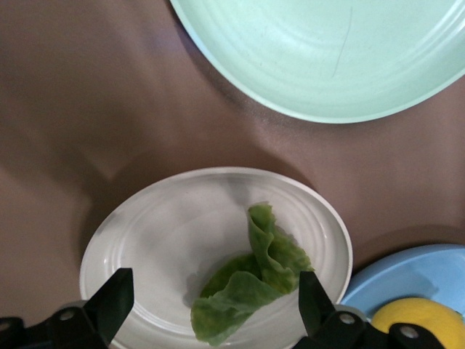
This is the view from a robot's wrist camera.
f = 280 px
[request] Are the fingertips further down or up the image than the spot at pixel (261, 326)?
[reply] The fingertips are further up in the image.
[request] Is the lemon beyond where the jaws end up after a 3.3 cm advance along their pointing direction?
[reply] yep
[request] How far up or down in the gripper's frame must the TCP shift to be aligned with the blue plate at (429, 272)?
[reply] It's 3.6 cm down in the gripper's frame.
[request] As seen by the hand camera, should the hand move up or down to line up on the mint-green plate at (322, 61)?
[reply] Needs to go up.
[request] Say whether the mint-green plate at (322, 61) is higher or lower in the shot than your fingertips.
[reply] The mint-green plate at (322, 61) is higher in the shot.
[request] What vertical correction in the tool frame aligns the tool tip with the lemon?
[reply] Nudge it 6.6 cm down.
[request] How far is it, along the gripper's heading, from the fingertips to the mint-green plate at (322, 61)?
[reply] 1.1 cm along the approach axis.
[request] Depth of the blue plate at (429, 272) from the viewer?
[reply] Close to 26.3 cm.
